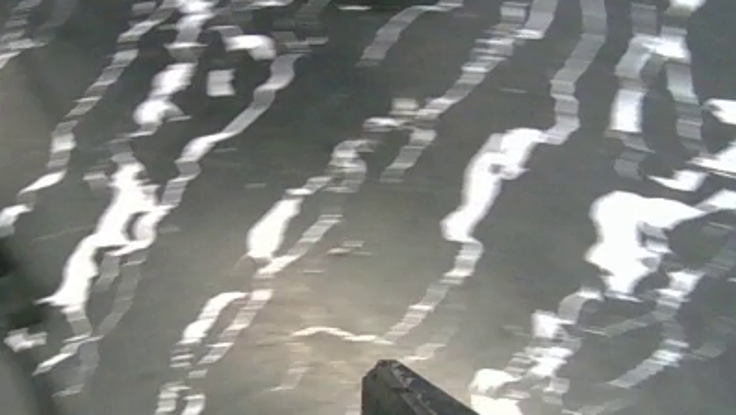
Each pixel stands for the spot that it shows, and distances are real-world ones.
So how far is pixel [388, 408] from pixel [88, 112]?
Measured point to point, pixel [388, 408] and pixel [88, 112] are 23.5 cm apart.
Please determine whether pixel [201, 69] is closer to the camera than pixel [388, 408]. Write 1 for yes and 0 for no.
0
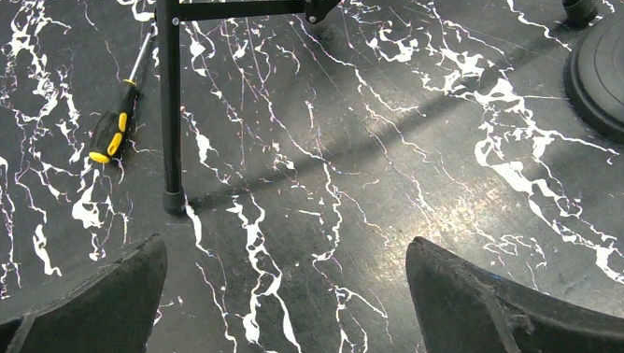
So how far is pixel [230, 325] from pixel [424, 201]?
Measured point to point, pixel [230, 325] and pixel [424, 201] are 17.2 cm apart.
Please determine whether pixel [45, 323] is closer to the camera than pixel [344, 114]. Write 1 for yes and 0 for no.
1
